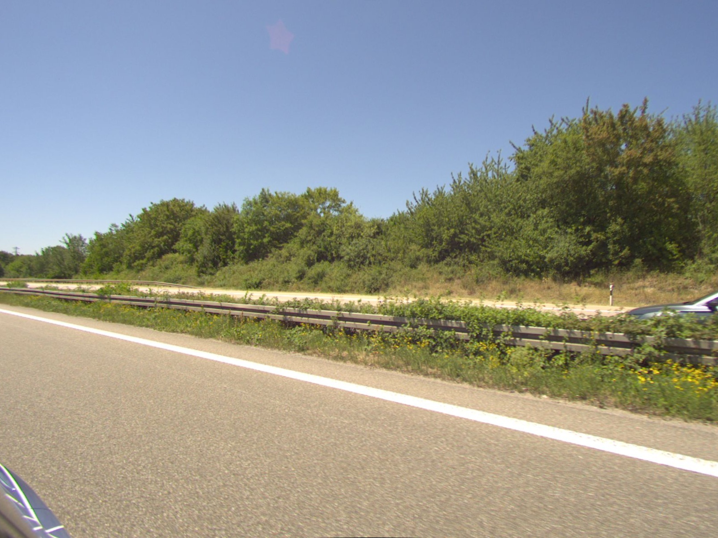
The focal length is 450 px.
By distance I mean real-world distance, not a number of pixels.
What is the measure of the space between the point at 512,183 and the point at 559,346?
28.8 m

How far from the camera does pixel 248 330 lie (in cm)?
1163

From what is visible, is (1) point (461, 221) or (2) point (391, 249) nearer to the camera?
(1) point (461, 221)

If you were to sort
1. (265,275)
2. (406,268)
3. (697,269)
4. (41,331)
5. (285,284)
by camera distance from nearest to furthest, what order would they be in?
(41,331), (697,269), (406,268), (285,284), (265,275)

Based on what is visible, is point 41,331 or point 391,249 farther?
point 391,249

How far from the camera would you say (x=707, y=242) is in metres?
23.9

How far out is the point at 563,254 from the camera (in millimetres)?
27450

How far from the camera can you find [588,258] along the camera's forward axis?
2708 centimetres

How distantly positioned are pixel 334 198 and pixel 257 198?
947cm

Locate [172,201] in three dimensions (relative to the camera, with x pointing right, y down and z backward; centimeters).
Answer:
(-3027, -1073, -7366)

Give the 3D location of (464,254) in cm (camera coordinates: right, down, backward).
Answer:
(803, -106, -3390)

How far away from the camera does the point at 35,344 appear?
976 centimetres

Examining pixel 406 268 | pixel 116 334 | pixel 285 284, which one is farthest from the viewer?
pixel 285 284

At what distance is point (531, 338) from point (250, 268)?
4612 cm

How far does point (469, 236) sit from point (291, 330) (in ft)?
82.7

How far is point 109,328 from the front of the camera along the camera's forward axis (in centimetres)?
1289

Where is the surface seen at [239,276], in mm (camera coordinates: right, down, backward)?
(-13287, 834, -50357)

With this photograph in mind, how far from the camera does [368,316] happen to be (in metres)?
8.71

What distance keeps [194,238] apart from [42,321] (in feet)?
157

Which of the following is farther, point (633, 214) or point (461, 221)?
point (461, 221)

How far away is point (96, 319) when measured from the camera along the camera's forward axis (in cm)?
1544

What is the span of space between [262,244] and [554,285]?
34.0 meters

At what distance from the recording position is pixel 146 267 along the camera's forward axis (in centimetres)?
6848
